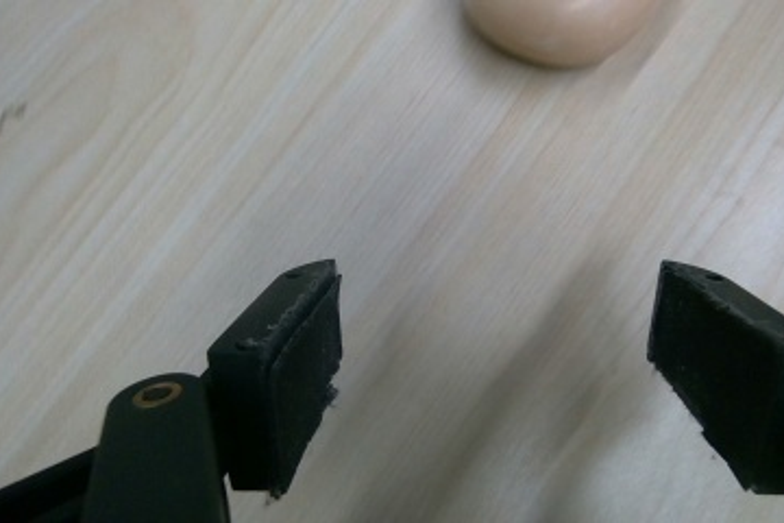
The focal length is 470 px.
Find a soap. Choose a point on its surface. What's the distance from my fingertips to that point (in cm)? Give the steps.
Where the fingertips would meet: pixel (495, 293), depth ≈ 11.4 cm
Soap: pixel (558, 33), depth ≈ 11.9 cm
Ahead = object depth - fingertip depth = 11.9 - 11.4 = 0.5 cm
Right of the fingertips ≈ 1.6 cm
Down from the fingertips ≈ -6.5 cm
Total distance = sqrt(ahead^2 + right^2 + down^2) = sqrt(0.5^2 + 1.6^2 + (-6.5)^2) = 6.7 cm
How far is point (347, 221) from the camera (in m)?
0.132
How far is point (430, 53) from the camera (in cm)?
13.9
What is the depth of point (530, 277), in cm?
12.8
